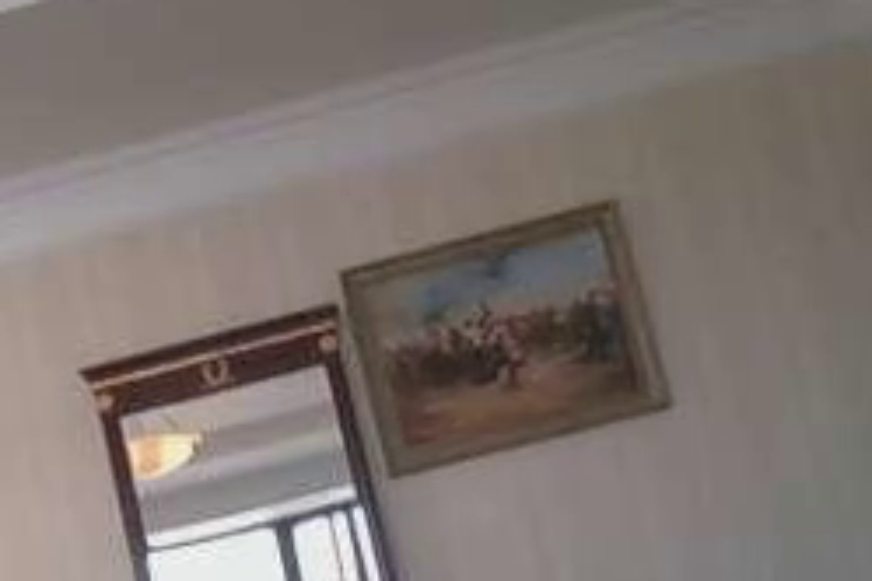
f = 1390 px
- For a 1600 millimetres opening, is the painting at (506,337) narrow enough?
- yes
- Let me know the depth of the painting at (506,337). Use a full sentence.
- Seen from the camera, the painting at (506,337) lies at a depth of 3.906 metres.
